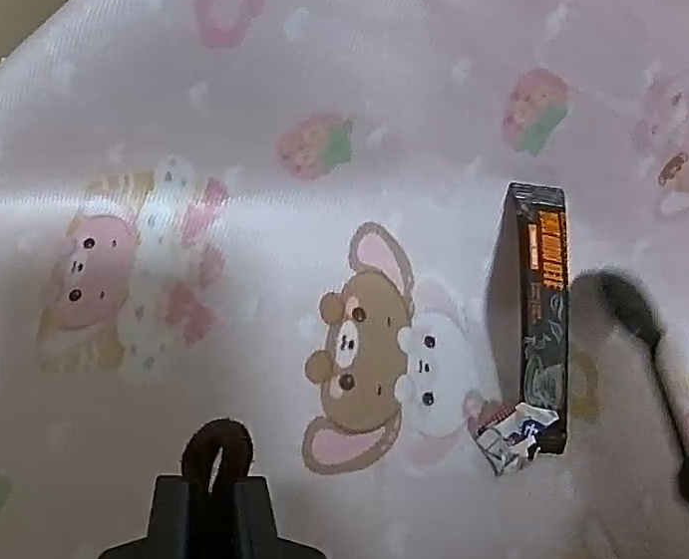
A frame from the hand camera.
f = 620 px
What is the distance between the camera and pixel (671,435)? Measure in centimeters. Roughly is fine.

about 24 cm

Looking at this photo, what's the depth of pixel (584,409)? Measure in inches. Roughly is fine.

about 9 in

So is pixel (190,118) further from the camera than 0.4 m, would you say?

nope

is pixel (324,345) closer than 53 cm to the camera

yep

